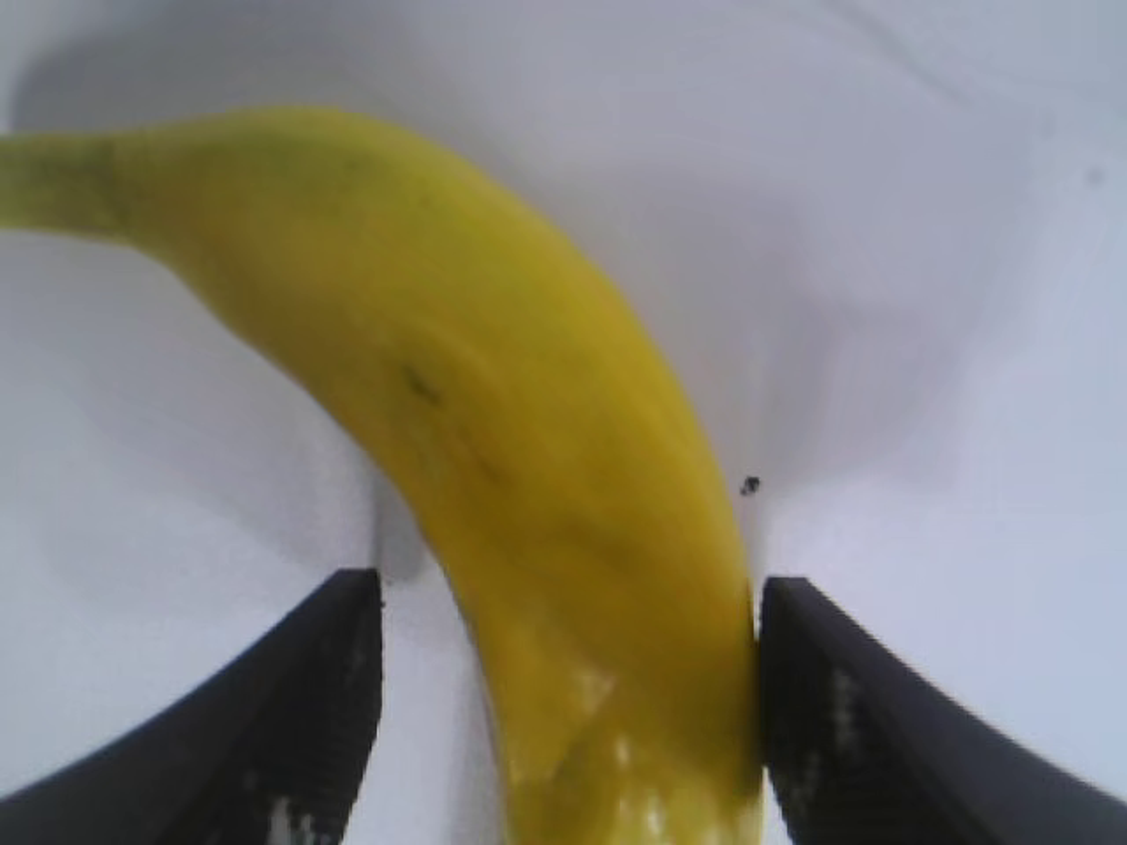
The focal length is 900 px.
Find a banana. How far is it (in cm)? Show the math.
Position in the image: (479, 356)
Opposite edges: (196, 120), (758, 802)
Apparent span = sqrt((758 - 196)^2 + (802 - 120)^2) = 884 px
True span: about 11.3 cm
Depth = focal length * true span / apparent span = 900 * 11.3 / 884 = 11.5 cm
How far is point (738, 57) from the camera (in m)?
0.134
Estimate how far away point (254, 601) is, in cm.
14.3
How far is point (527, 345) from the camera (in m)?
0.112
